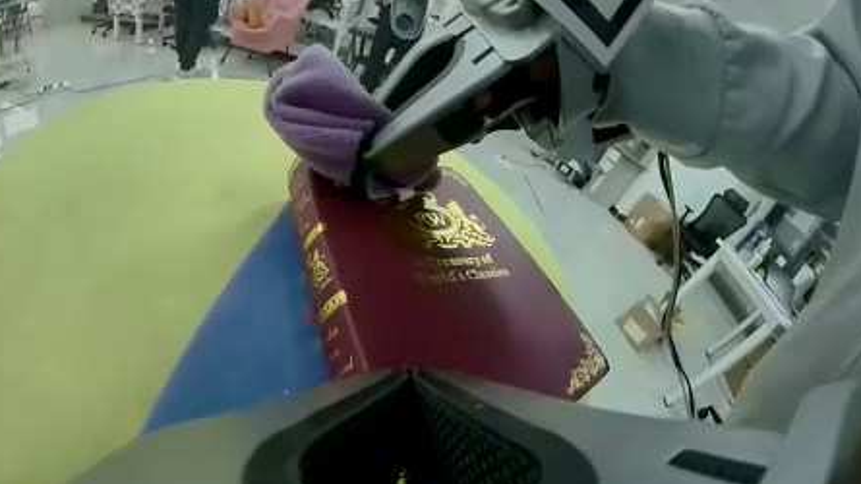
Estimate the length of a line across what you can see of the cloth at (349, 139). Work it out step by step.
Actual size ≈ 11.6 cm
Opposite edges: (280, 70), (404, 195)
Size in the image = √((404 − 280)² + (195 − 70)²) = 176 px
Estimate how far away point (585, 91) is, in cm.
13.1
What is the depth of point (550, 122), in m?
0.164
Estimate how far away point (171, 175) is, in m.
0.205
